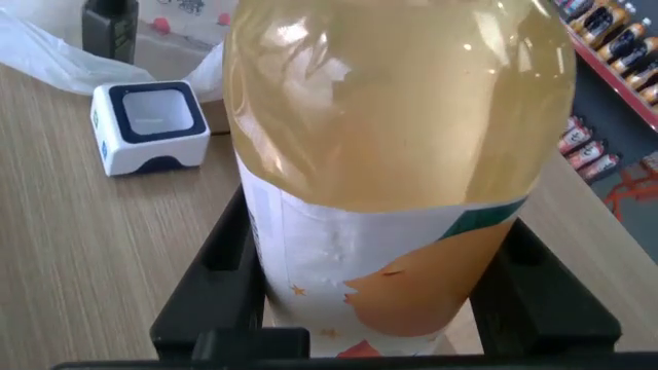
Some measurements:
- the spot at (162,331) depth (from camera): 2.7 in
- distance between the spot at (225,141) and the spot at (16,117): 8.8 in
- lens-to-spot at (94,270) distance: 12.5 in
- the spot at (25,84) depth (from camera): 14.8 in
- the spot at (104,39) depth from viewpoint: 15.6 in
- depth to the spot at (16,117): 13.9 in
